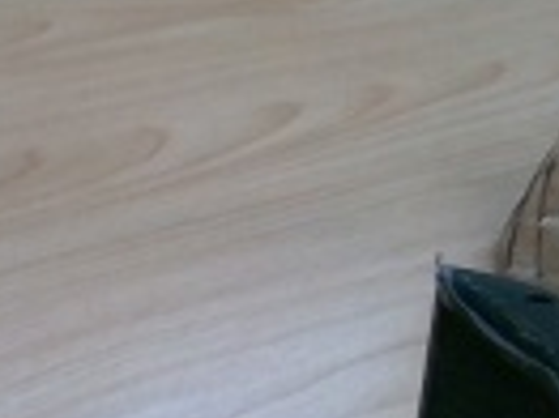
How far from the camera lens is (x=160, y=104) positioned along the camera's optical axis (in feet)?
1.01

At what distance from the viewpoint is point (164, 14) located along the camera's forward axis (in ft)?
1.11

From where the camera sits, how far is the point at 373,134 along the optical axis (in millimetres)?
322

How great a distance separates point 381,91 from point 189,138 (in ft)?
0.25

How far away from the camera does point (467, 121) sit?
1.112 ft

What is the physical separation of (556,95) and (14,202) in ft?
0.66

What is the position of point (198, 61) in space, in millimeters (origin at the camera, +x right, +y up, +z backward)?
(-29, 51, -325)

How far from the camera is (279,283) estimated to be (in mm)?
269

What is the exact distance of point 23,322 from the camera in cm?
23.7

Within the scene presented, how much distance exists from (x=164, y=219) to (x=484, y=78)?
0.14m

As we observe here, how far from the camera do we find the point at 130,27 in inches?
12.99

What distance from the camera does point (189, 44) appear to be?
0.33m

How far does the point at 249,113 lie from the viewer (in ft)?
1.03

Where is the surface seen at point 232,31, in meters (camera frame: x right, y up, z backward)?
(-0.018, 0.063, -0.341)

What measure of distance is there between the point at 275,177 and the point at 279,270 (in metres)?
0.04

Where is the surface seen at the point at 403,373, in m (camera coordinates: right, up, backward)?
(0.032, -0.044, -0.260)

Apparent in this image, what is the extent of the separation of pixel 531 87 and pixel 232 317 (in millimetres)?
161

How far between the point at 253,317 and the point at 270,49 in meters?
0.12
